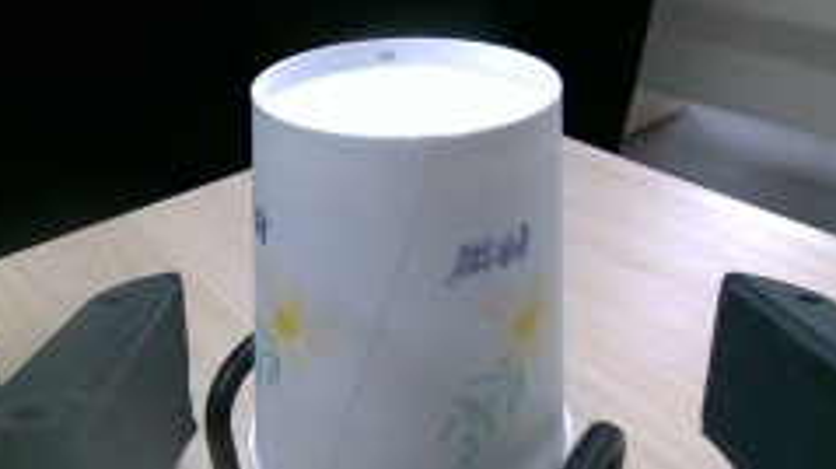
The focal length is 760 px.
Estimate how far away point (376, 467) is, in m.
0.137
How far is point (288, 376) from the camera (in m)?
0.140
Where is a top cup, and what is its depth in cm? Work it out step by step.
Position in the image: (411, 435)
Edge pixels: (258, 294), (562, 290)
Span in the image = √((562 − 258)² + (294 − 290)²) = 304 px
Real span ≈ 5.5 cm
Distance = focal length × real span / span in the image = 760 × 5.5 / 304 = 13.8 cm
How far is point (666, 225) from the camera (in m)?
0.462
